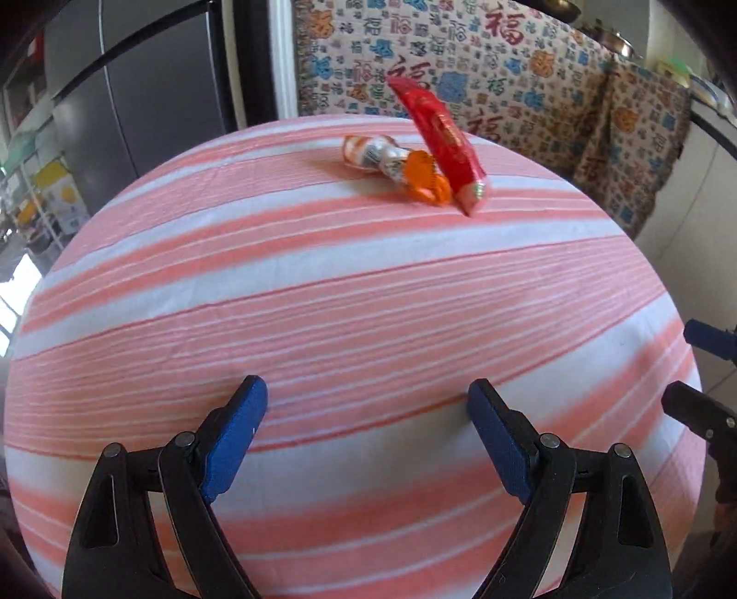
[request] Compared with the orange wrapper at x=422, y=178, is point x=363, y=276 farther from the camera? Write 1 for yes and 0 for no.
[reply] 0
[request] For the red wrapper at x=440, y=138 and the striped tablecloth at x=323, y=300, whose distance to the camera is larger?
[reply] The red wrapper.
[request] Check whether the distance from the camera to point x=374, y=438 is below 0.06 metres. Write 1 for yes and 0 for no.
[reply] 0
